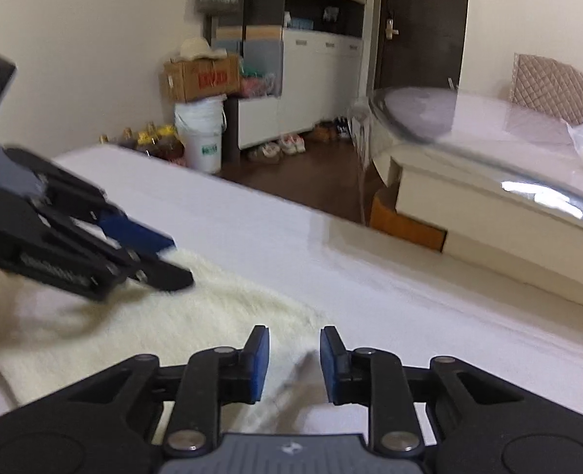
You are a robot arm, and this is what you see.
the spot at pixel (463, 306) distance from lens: 238 millimetres
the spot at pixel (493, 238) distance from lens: 257 millimetres
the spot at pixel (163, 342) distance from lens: 166 millimetres
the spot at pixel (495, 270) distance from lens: 276 millimetres
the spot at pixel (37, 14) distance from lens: 1207 millimetres
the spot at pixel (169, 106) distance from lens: 2091 millimetres
